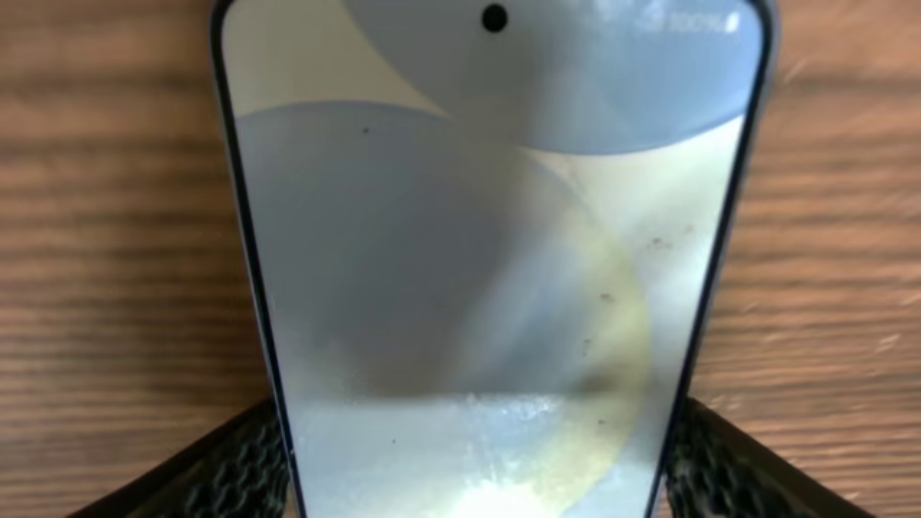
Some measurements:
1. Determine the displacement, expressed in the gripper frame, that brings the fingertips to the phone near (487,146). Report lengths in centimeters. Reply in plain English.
Travel 0.5 cm to the right, 5.8 cm up and 0.4 cm back.
